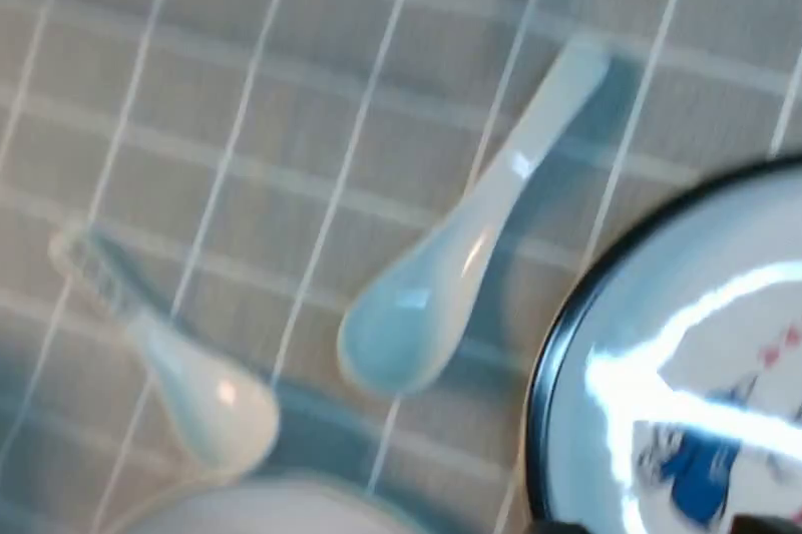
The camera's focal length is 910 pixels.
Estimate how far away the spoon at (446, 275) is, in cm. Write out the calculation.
Physical span ≈ 13.4 cm
Opposite edges: (357, 386), (597, 88)
Span in the image = √((597 - 357)² + (386 - 88)²) = 383 px
Depth = focal length × physical span / span in the image = 910 × 13.4 / 383 = 31.8 cm
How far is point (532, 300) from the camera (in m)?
0.316
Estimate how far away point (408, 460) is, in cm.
32.0
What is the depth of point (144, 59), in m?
0.357
